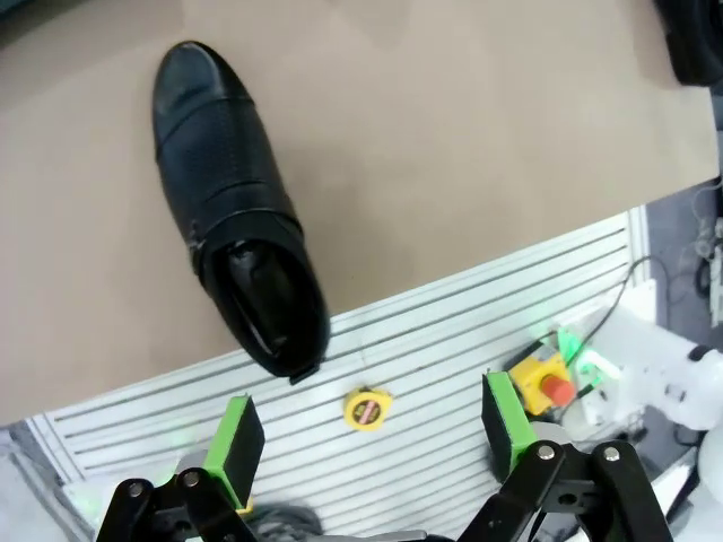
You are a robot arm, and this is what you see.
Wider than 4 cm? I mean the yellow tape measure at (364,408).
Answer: Yep.
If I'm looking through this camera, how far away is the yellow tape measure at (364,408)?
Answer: 531 mm.
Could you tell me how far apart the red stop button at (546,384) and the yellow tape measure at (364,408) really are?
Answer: 257 mm.
